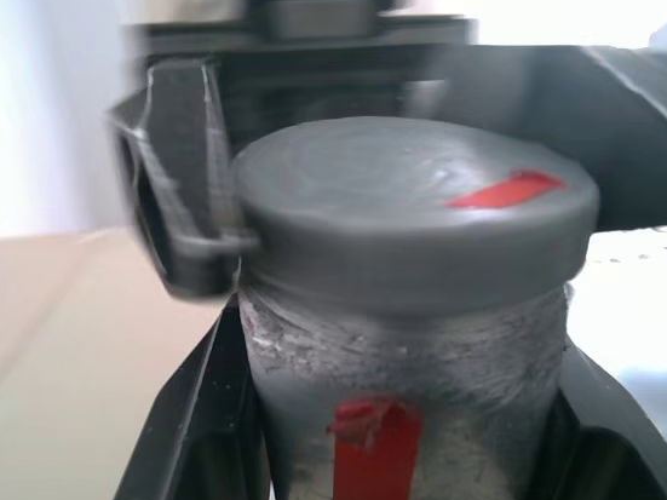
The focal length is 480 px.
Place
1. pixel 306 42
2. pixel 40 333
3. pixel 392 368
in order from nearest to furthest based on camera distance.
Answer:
pixel 392 368, pixel 306 42, pixel 40 333

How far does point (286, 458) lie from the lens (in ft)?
0.213

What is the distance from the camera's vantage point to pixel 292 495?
6.7 centimetres

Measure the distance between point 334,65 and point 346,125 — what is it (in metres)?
0.029

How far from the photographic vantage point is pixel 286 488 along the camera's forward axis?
0.067 meters

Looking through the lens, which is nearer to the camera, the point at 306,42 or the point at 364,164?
the point at 364,164

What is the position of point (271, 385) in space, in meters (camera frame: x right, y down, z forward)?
(-0.008, 0.018, 0.061)

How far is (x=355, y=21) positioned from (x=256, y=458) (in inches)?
3.50

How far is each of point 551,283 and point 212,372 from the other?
4.5 cm

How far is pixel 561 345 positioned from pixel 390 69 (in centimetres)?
6.8

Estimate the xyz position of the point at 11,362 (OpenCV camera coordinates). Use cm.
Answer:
(-27.3, 9.6, 39.1)

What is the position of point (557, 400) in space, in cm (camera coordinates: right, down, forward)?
(3.0, 2.0, 6.3)

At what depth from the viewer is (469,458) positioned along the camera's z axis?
0.194 feet

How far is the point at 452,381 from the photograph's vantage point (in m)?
0.055

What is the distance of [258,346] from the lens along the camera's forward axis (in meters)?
0.061

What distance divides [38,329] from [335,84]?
1.483ft

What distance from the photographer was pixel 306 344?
56mm

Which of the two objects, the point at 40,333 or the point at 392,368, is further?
the point at 40,333

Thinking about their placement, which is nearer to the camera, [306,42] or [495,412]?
[495,412]

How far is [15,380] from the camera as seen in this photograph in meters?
0.369

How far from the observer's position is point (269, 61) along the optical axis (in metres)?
0.097

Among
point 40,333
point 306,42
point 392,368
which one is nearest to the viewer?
point 392,368
